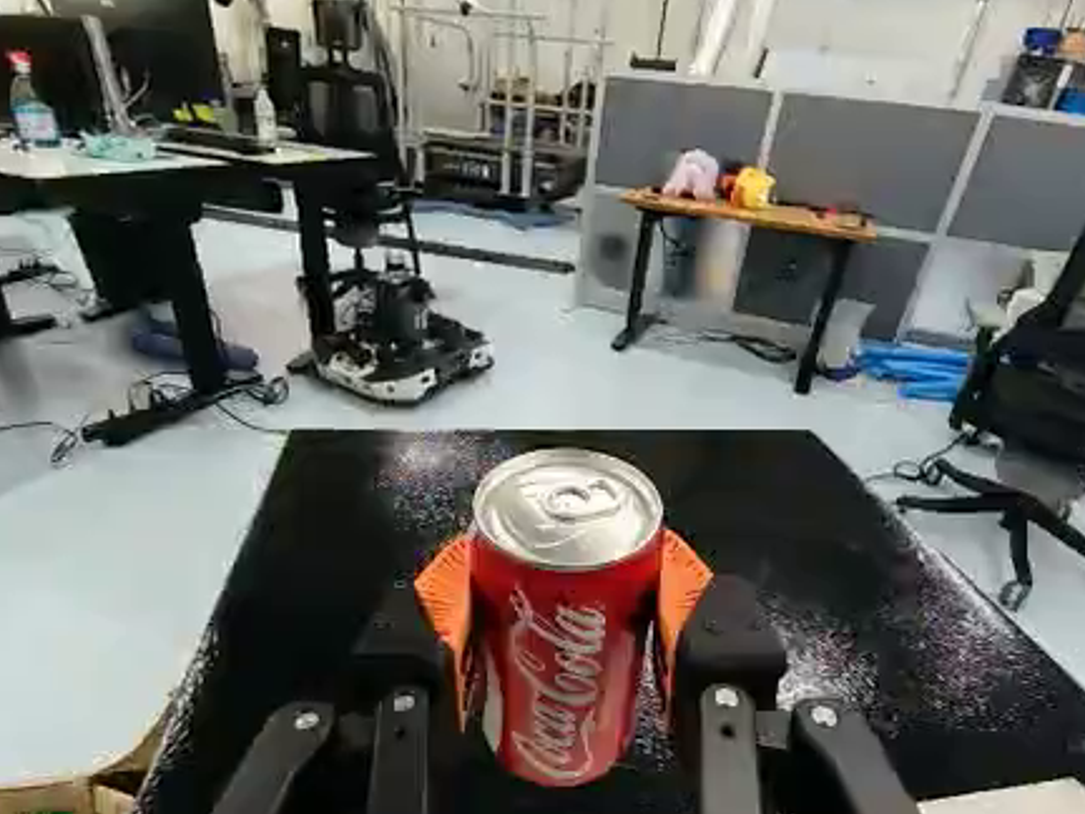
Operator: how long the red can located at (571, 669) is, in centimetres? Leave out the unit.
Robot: 11.3
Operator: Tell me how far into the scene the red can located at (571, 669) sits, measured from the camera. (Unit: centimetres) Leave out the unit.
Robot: 17.3
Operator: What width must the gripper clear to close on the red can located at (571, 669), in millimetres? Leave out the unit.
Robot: 44
